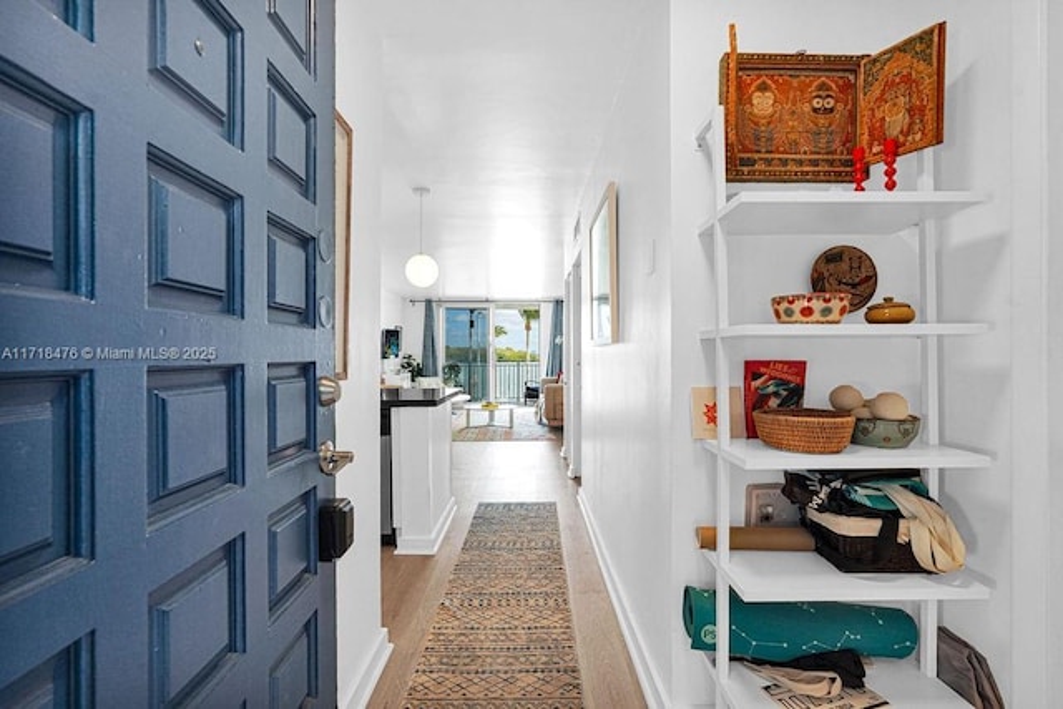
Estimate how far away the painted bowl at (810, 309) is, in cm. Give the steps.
Endpoints: (771, 307), (849, 307)
Physical size ≈ 19.3 cm
Apparent size = 849 − 771 = 78 px
Focal length ≈ 560 px
Distance = focal length × physical size / apparent size = 560 × 19.3 / 78 = 138.6 cm
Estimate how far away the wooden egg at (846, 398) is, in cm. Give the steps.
Endpoints: (828, 399), (864, 399)
Physical size ≈ 9.7 cm
Apparent size = 864 − 828 = 36 px
Distance = focal length × physical size / apparent size = 560 × 9.7 / 36 = 150.9 cm
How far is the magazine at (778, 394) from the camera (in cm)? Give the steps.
Endpoints: (754, 359), (754, 438)
Physical size ≈ 22.6 cm
Apparent size = 438 − 359 = 79 px
Distance = focal length × physical size / apparent size = 560 × 22.6 / 79 = 160.2 cm
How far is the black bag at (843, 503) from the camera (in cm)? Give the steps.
Endpoints: (782, 494), (927, 495)
Physical size ≈ 35.2 cm
Apparent size = √((927 − 782)² + (495 − 494)²) = 145 px
Distance = focal length × physical size / apparent size = 560 × 35.2 / 145 = 135.9 cm
